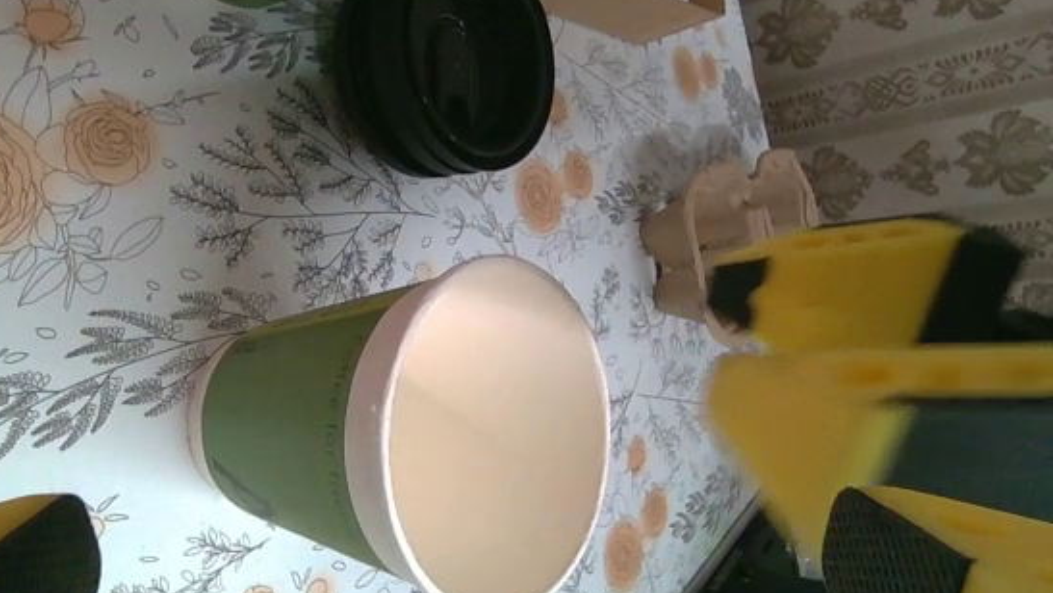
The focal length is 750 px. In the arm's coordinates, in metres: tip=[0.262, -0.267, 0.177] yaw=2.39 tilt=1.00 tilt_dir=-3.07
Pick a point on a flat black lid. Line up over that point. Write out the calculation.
Flat black lid: at (449, 58)
Spot straight below the gripper: (20, 468)
Gap right in the picture ≈ 0.137 m
Gap up in the picture ≈ 0.158 m
Picture right, in the arm's axes = (cos(yaw), sin(yaw)) = (cos(2.39), sin(2.39)) = (-0.731, 0.683)
Picture up, in the arm's axes = (-sin(yaw), cos(yaw)) = (-0.683, -0.731)
Move = gap right * picture right + gap up * picture up = 0.137 * (-0.731, 0.683) + 0.158 * (-0.683, -0.731) = (-0.208, -0.022) m
Target = tip + move = (0.262, -0.267) + (-0.208, -0.022) = (0.054, -0.289) m
Length of the move = sqrt((-0.208)^2 + (-0.022)^2) = 0.209 m
Lined up before moving (within 0.02 m)? 0.209 >= 0.02, so no
